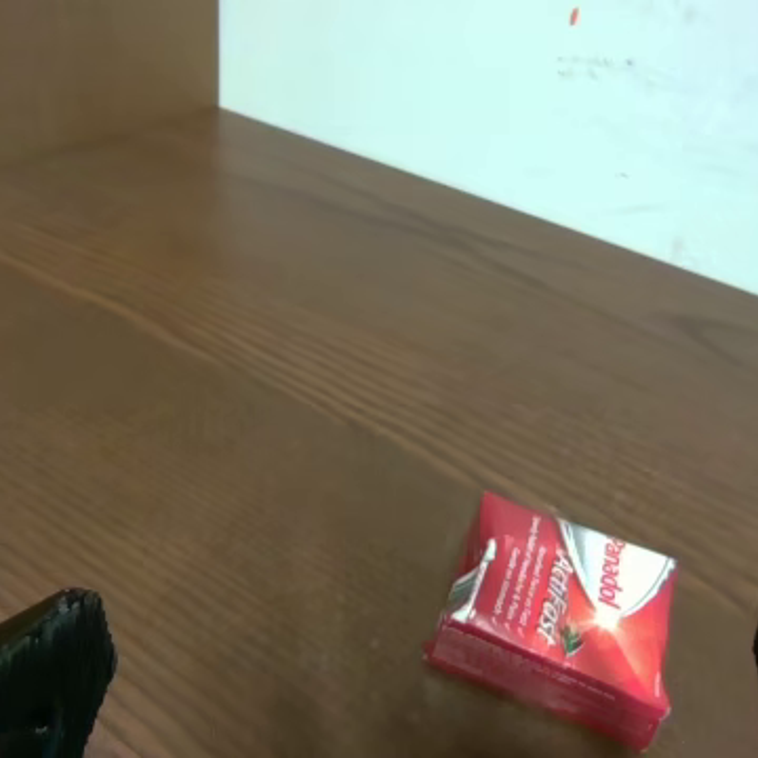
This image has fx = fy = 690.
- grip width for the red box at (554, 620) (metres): 0.078
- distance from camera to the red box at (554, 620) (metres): 0.248
